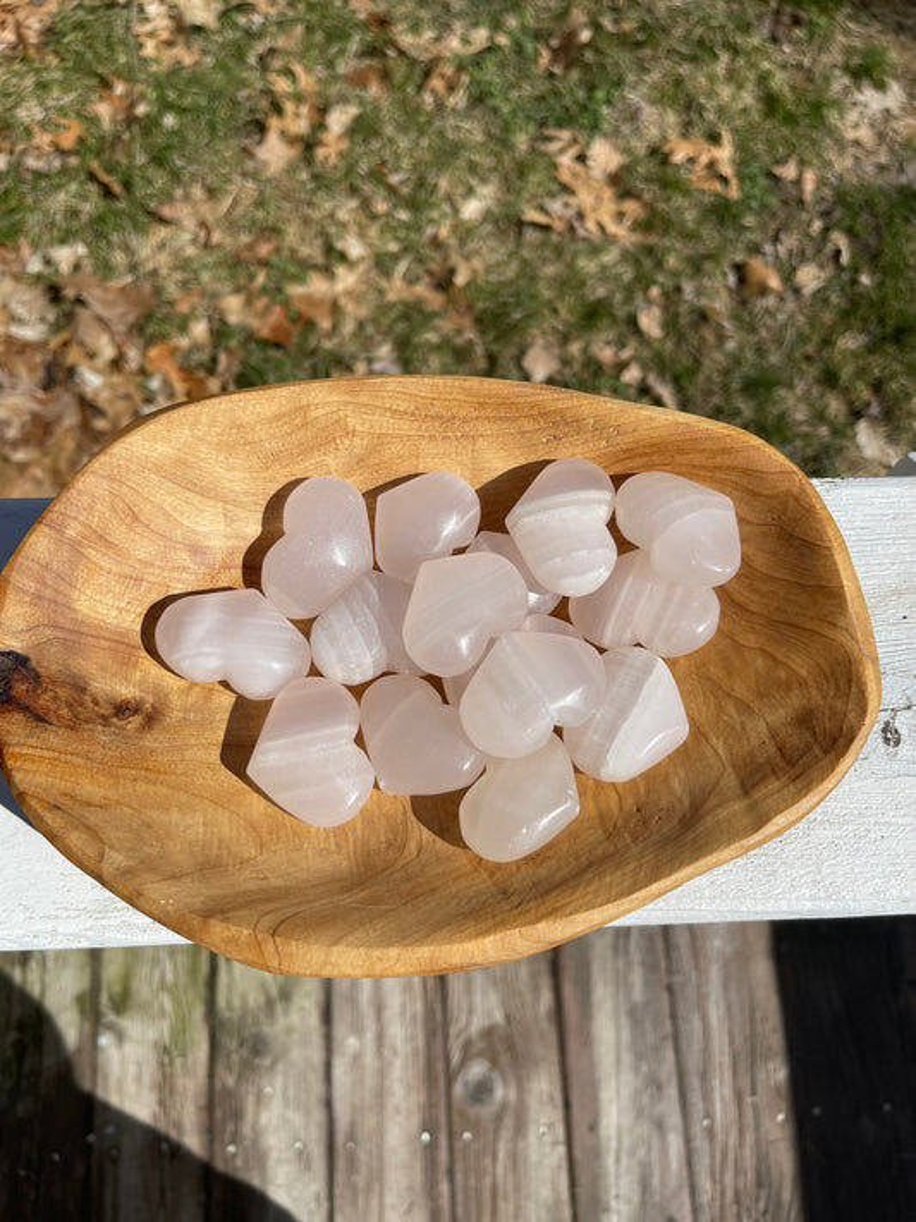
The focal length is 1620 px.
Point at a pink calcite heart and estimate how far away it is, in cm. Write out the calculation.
Pixel: (232, 641)
Opposite edges: (157, 623), (308, 662)
Size in pixels = √((308 - 157)² + (662 - 623)²) = 156 px
True size ≈ 4.2 cm
Depth = focal length × true size / size in pixels = 1620 × 4.2 / 156 = 43.6 cm
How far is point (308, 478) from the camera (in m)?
0.450
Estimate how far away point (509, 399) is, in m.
0.450
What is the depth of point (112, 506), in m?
0.435
